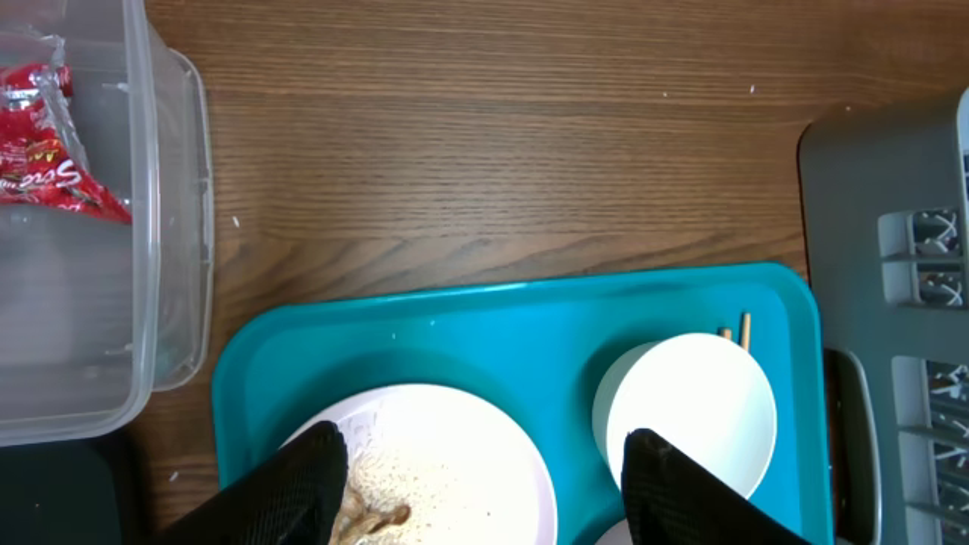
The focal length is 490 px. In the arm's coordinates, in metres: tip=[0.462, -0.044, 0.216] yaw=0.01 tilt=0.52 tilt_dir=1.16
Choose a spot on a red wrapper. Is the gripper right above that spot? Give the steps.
Red wrapper: pixel (44, 144)
Going straight down, the gripper lands at: (403, 333)
Offset right in the picture ≈ -0.169 m
Offset up in the picture ≈ 0.094 m
Picture right, in the arm's axes = (cos(yaw), sin(yaw)) = (cos(0.01), sin(0.01)) = (1.000, 0.010)
Picture up, in the arm's axes = (-sin(yaw), cos(yaw)) = (-0.010, 1.000)
Move = offset right · picture right + offset up · picture up = -0.169 · (1.000, 0.010) + 0.094 · (-0.010, 1.000) = (-0.170, 0.092) m
New position = tip + move = (0.462, -0.044) + (-0.170, 0.092) = (0.292, 0.048) m
Length of the move = √((-0.170)² + 0.092²) = 0.193 m
Lined up (within 0.02 m)? 0.193 ≥ 0.02, so no
